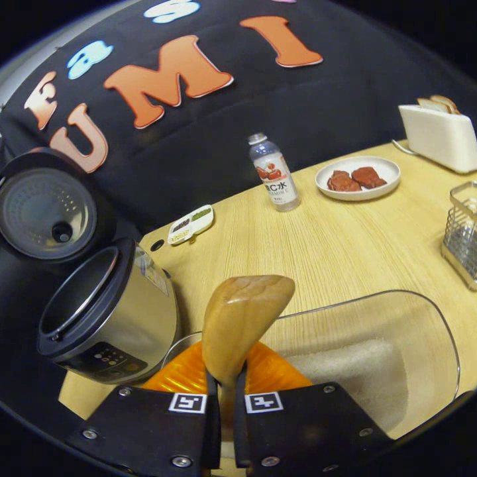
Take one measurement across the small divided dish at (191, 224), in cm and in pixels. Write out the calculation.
Real size ≈ 16.6 cm
Edge pixels: (167, 239), (214, 212)
Apparent size = sqrt((214 - 167)^2 + (239 - 212)^2) = 54 px
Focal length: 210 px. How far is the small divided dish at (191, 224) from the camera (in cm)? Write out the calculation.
Depth = focal length * real size / apparent size = 210 * 16.6 / 54 = 64.6 cm
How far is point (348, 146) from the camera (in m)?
0.531
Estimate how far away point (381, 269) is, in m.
0.223
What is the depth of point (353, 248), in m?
0.278
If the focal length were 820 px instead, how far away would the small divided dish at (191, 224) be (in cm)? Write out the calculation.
Depth = focal length * real size / apparent size = 820 * 16.6 / 54 = 252.1 cm
